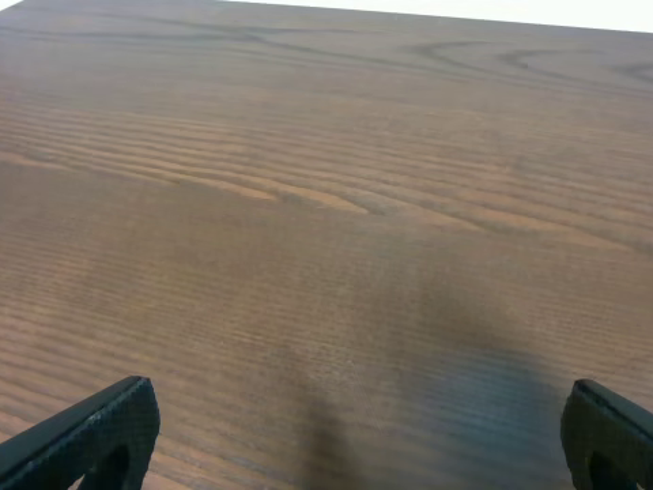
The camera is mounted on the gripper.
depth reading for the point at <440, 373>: 205 millimeters.
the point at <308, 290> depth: 243 millimeters.
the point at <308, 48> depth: 458 millimeters.
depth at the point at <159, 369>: 217 millimeters.
